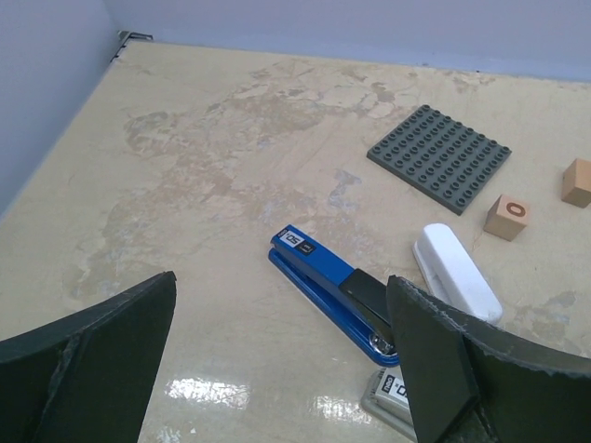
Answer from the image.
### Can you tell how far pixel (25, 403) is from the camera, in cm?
6.7 centimetres.

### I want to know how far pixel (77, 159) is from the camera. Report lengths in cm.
42.4 centimetres.

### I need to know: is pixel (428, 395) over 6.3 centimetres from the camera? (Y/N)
Y.

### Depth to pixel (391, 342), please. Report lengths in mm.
278 millimetres.

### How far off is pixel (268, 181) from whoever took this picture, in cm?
41.0 centimetres.

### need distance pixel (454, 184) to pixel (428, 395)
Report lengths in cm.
34.2 centimetres.

